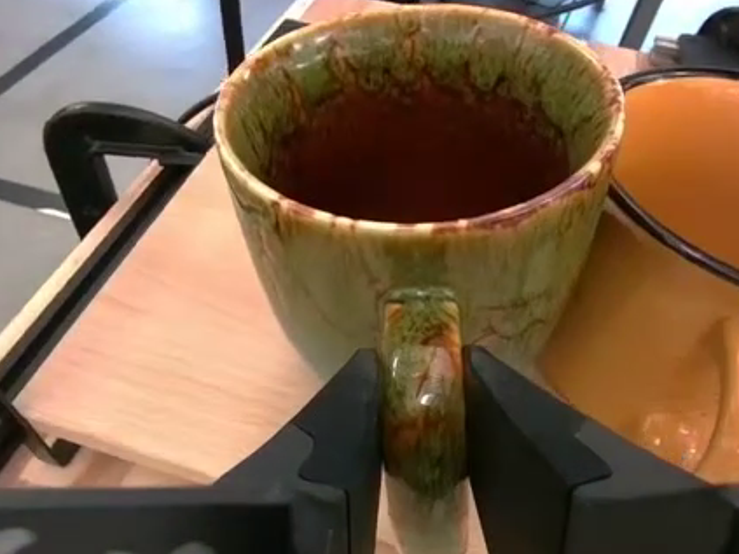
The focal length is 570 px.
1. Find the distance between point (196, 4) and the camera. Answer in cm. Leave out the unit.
219.8
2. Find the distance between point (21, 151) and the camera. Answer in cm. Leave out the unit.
158.0
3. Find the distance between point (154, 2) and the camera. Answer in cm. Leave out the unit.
218.2
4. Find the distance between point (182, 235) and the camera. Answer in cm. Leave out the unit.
25.5
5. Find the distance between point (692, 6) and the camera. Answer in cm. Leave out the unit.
243.5
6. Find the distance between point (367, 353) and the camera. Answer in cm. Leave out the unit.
10.2
